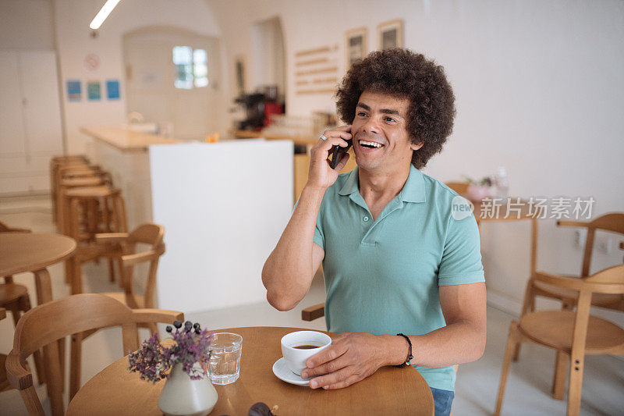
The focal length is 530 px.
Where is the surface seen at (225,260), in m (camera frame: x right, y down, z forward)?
(-0.65, 0.39, 3.98)

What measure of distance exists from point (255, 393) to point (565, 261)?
2.92 m

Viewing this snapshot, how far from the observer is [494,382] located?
2.87 meters

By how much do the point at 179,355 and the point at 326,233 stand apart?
0.74 m

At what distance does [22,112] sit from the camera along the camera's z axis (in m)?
8.78

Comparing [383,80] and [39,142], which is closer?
[383,80]

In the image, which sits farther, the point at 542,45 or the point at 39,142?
the point at 39,142

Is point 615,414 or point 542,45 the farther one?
point 542,45

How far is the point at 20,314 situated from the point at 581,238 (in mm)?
3375

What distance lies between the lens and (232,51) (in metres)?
9.81

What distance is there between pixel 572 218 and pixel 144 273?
3118 mm

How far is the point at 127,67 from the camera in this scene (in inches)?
393

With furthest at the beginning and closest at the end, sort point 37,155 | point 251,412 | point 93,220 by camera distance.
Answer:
point 37,155, point 93,220, point 251,412

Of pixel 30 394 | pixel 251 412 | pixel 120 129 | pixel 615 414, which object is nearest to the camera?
pixel 251 412

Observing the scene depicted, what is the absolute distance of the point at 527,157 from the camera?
12.1 feet

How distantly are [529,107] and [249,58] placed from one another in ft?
20.5

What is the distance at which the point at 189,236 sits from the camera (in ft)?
12.5

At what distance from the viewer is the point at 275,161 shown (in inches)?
160

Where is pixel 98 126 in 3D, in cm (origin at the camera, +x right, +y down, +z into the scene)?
(-336, -129, 838)

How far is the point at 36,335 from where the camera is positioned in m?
1.53

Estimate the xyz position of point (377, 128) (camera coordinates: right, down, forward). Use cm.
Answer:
(20, -24, 159)

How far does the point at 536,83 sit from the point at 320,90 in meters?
3.64

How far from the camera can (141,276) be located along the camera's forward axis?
4.31 metres
